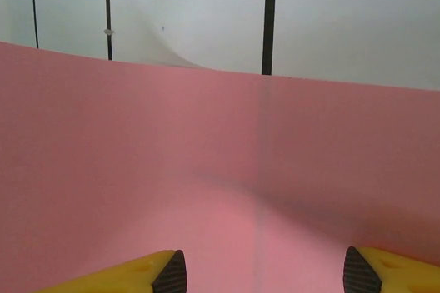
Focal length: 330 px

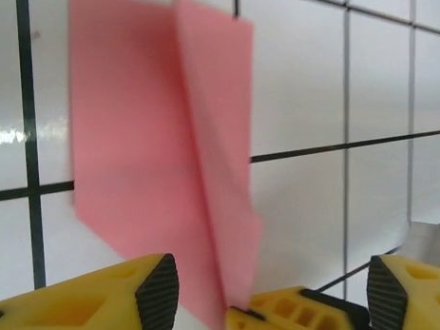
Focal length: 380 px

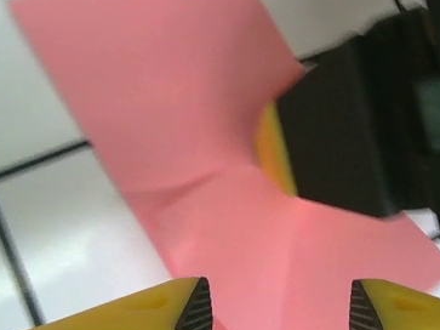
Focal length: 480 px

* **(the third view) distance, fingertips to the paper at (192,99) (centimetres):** 12.4
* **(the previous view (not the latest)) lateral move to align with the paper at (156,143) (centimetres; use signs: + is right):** -5.4
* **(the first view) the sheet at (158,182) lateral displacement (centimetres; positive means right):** -4.7
